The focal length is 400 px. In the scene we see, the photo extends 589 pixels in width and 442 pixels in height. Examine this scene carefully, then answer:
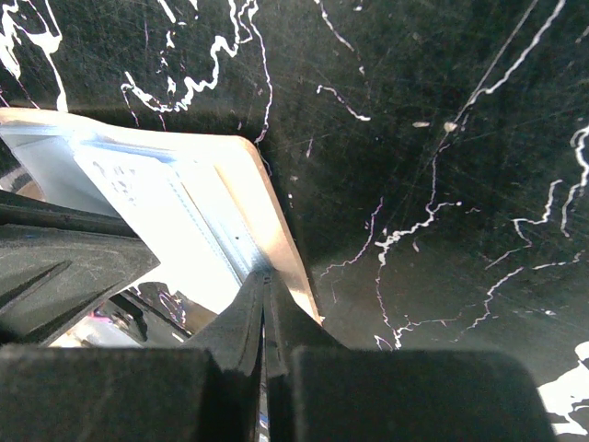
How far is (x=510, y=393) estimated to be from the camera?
3.2 centimetres

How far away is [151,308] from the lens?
0.313 meters

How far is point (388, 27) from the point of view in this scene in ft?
0.231

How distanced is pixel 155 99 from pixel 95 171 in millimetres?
41

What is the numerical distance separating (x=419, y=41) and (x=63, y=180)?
172 mm

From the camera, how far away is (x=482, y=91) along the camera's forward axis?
7.0cm

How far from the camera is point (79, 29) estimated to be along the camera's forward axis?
114 mm

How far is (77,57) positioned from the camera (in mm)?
124

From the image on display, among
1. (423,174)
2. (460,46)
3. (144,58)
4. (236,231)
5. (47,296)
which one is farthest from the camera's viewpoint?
(47,296)

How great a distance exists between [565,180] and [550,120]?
0.041 feet

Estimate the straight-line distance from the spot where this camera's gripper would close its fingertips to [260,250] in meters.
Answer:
0.018

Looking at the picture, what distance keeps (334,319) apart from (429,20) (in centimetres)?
11.1

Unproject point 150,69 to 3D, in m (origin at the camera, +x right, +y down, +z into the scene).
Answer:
(-0.041, -0.043, 0.110)

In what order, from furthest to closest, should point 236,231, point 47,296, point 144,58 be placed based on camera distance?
point 47,296 → point 236,231 → point 144,58

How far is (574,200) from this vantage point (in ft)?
0.246

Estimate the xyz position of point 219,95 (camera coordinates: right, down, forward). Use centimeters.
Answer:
(-2.0, -3.3, 10.3)

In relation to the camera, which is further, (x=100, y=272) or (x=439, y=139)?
(x=100, y=272)

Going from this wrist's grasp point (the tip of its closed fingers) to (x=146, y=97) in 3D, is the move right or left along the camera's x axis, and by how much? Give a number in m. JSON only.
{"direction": "left", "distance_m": 0.034}

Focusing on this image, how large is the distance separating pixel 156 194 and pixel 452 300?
0.095 metres

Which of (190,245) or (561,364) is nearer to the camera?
(561,364)

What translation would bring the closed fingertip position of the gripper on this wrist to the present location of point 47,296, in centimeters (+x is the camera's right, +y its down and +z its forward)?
(-9.0, 1.0, 0.8)

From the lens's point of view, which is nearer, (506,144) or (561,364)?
(506,144)

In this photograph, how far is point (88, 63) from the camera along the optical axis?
12.3 cm

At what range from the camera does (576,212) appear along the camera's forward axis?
0.076m

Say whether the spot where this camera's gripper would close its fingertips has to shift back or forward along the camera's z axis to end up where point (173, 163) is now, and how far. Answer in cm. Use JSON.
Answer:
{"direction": "back", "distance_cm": 3.3}

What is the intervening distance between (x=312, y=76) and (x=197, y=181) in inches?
1.97

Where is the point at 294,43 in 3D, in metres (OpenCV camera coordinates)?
(0.000, -0.036, 0.082)
